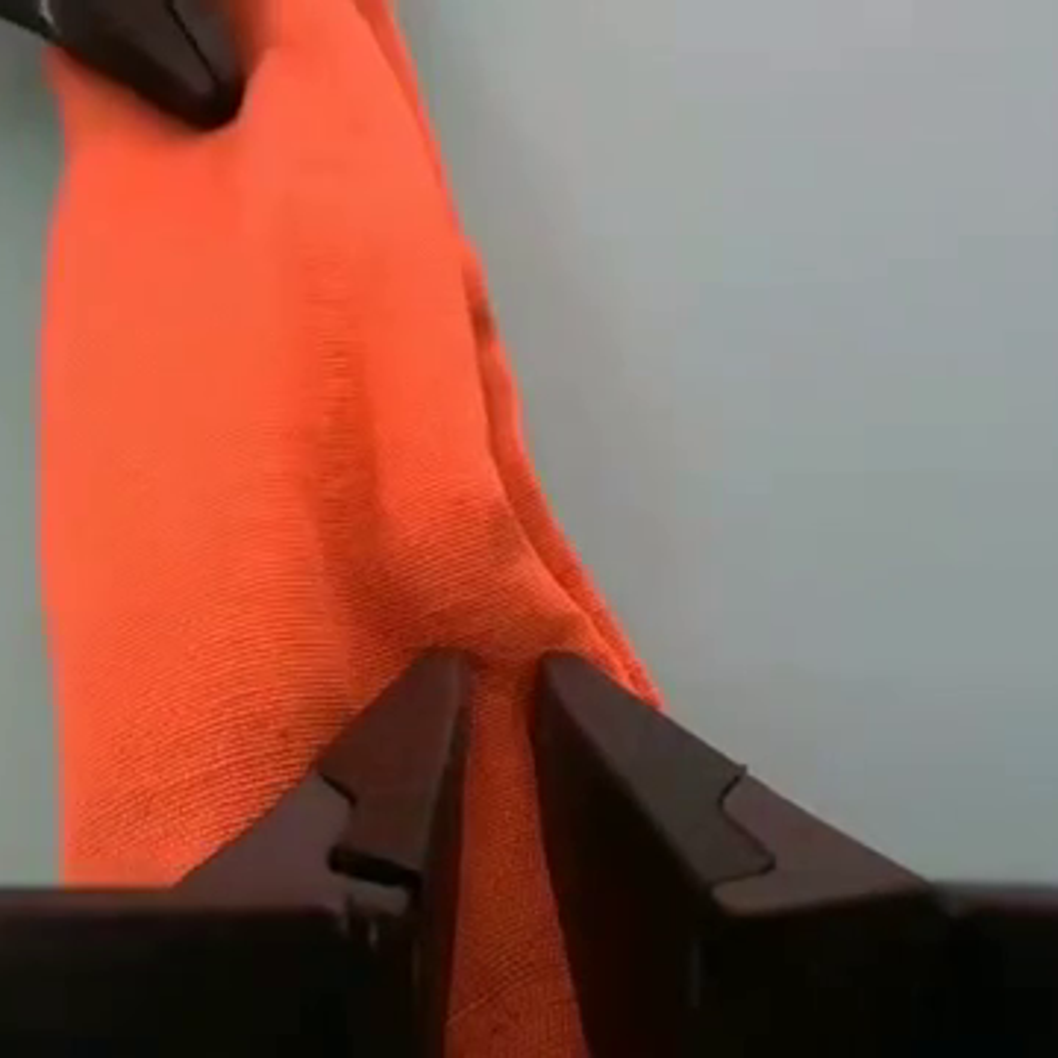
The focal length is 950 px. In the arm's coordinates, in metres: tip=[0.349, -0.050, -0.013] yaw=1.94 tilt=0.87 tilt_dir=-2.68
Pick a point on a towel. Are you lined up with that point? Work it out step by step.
Towel: pixel (298, 530)
Going straight down, the gripper lands at: (493, 694)
Offset right in the image ~ -0.023 m
Offset up in the image ~ 0.019 m
Image right, in the arm's axes = (cos(yaw), sin(yaw)) = (cos(1.94), sin(1.94)) = (-0.361, 0.933)
Image up, in the arm's axes = (-sin(yaw), cos(yaw)) = (-0.933, -0.361)
Move = offset right * image right + offset up * image up = -0.023 * (-0.361, 0.933) + 0.019 * (-0.933, -0.361) = (-0.009, -0.028) m
New position = tip + move = (0.349, -0.050) + (-0.009, -0.028) = (0.340, -0.078) m
Distance to move = sqrt((-0.009)**2 + (-0.028)**2) = 0.029 m
Lined up (within 0.02 m)? 0.029 >= 0.02, so no
